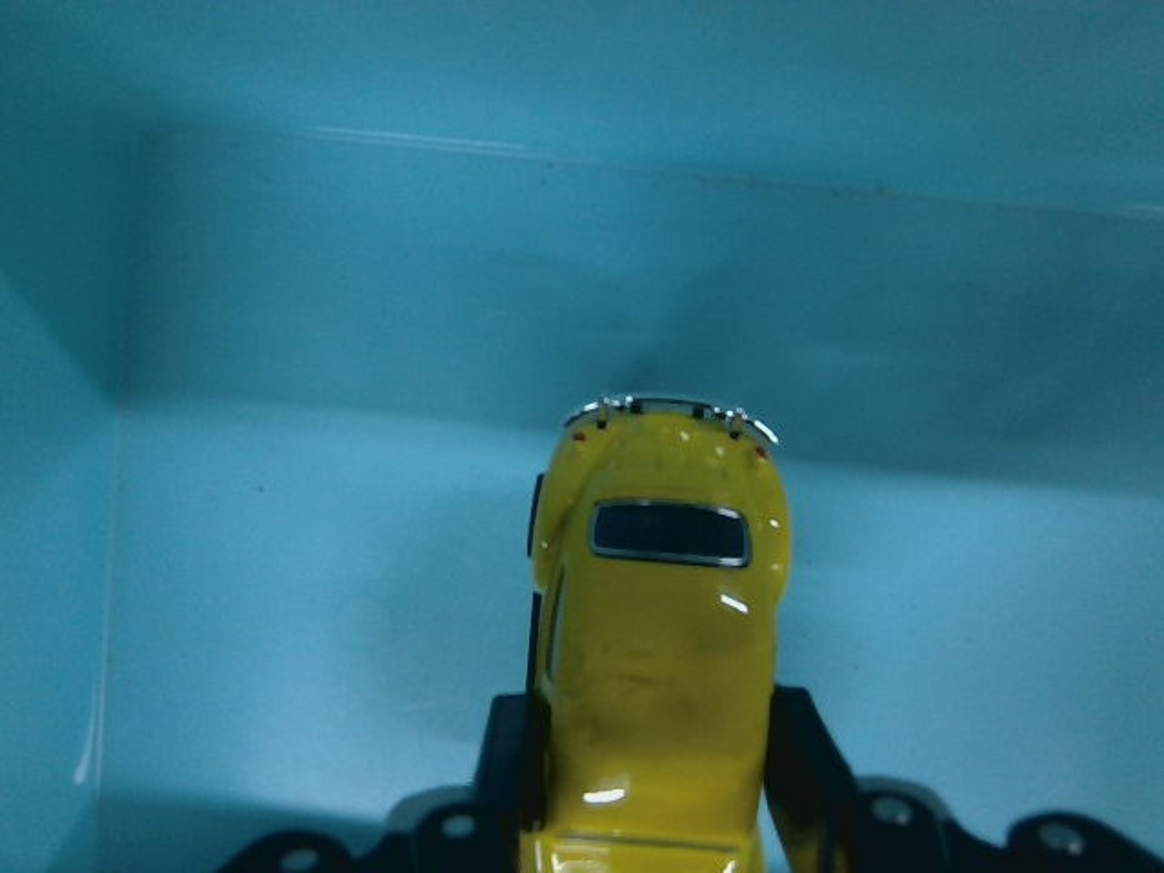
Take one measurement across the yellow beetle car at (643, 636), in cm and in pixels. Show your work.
Physical size ≈ 4.1 cm
Edges: (536, 633), (776, 640)
Size in the image = √((776 - 536)² + (640 - 633)²) = 240 px
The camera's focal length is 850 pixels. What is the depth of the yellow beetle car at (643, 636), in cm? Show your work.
Depth = focal length · physical size / size in the image = 850 · 4.1 / 240 = 14.5 cm
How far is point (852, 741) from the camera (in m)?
0.20
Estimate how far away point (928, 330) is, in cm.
19.0
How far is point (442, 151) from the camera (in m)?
0.19
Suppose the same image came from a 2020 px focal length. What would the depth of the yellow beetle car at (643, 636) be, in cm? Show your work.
Depth = focal length · physical size / size in the image = 2020 · 4.1 / 240 = 34.5 cm
